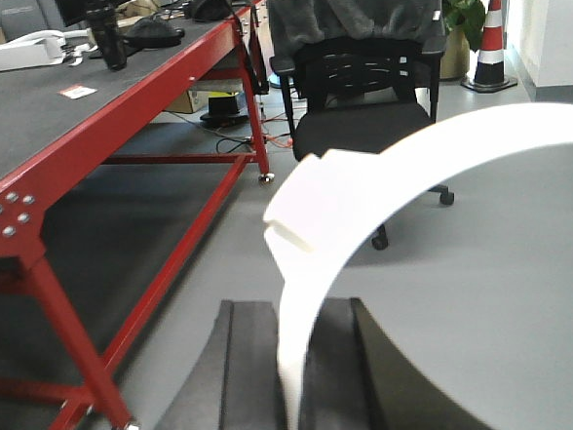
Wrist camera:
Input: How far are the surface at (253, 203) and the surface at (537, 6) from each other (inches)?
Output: 69.1 in.
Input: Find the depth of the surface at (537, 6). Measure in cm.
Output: 240.5 cm.
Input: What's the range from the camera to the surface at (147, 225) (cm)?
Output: 220.1 cm.
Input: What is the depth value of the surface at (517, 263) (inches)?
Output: 63.5 in.
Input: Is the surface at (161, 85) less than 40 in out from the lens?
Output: No.
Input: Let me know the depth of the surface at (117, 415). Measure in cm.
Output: 128.6 cm.
